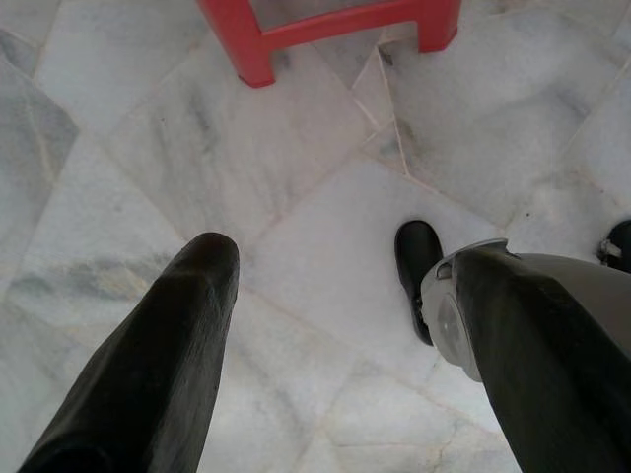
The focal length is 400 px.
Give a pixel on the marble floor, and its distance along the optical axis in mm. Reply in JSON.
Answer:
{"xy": [296, 177], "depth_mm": 631}

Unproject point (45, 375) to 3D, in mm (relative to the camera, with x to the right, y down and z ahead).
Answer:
(-502, 254, 732)

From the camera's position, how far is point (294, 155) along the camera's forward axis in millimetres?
629

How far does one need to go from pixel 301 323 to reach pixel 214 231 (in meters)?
0.208

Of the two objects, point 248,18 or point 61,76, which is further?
point 61,76

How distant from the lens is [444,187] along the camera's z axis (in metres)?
0.607

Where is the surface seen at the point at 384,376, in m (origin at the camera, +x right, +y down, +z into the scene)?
(0.106, 0.224, 0.640)

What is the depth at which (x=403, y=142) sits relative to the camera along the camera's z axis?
1.997 feet

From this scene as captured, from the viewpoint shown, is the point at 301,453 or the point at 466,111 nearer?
the point at 466,111

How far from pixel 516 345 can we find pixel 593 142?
2.128 feet

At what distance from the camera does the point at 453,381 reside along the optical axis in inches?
24.66

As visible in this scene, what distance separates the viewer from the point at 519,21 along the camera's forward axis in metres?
0.581

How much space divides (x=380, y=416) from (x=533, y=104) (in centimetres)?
54.0

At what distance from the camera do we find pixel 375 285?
2.058ft

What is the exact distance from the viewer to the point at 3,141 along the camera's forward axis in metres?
0.702

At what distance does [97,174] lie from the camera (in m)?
0.680

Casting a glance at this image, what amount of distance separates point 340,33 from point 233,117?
22.5 cm

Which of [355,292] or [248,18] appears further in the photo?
[355,292]
